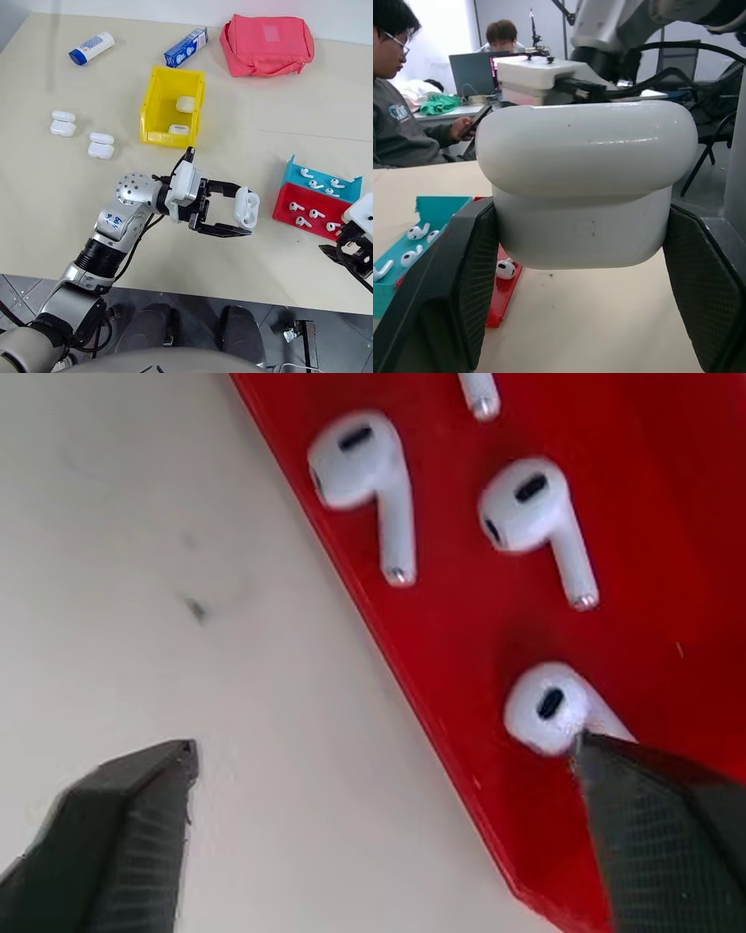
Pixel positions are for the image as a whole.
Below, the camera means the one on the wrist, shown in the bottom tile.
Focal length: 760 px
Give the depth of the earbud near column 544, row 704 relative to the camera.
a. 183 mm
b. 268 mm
a
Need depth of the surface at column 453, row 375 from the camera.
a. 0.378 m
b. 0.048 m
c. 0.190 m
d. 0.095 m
c
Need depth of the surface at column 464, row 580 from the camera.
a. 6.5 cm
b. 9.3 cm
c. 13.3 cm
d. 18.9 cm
d
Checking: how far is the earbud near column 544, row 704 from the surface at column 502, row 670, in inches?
0.6 in.
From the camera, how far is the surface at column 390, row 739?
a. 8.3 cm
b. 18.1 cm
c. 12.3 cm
b
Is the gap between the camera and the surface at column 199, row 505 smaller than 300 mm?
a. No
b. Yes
b
